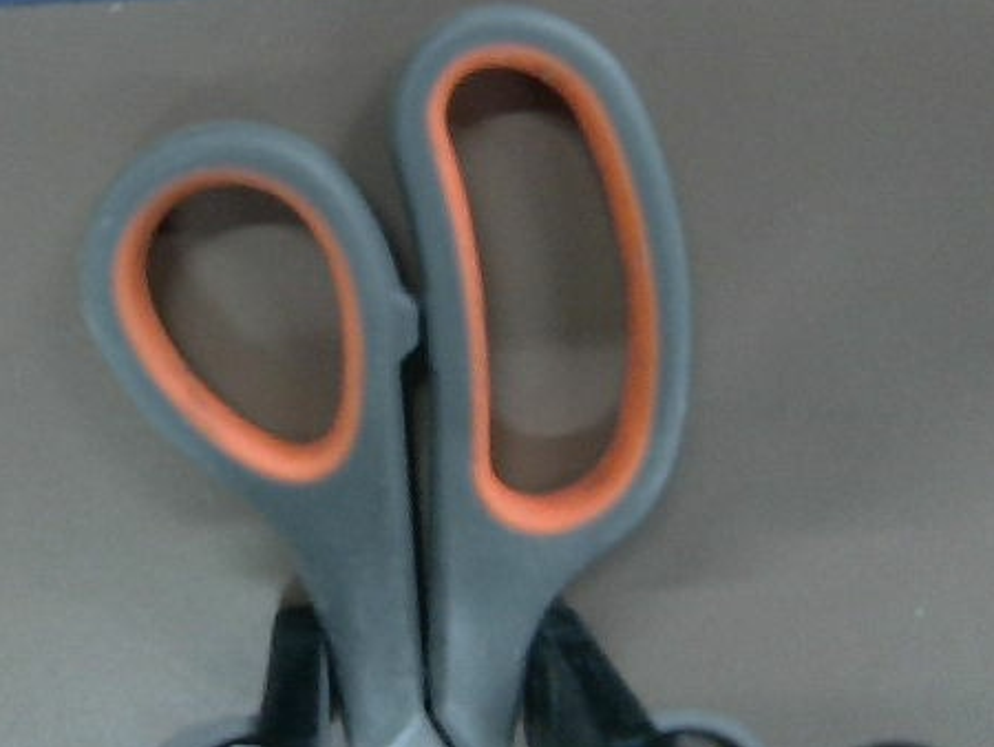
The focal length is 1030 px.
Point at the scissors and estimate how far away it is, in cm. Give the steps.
Location: (429, 681)
Opposite edges: (264, 514), (686, 272)
Span in the image = √((686 - 264)² + (514 - 272)²) = 486 px
Physical span ≈ 6.6 cm
Depth = focal length × physical span / span in the image = 1030 × 6.6 / 486 = 14.0 cm
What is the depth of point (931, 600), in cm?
15.0
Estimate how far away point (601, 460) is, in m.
0.143
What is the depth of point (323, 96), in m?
0.138
